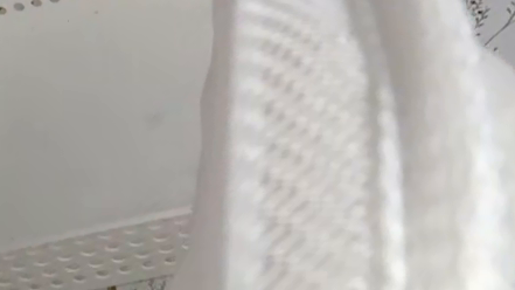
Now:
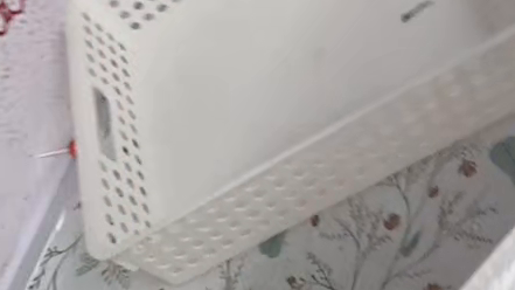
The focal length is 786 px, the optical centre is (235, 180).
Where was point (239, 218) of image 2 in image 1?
[33, 271]
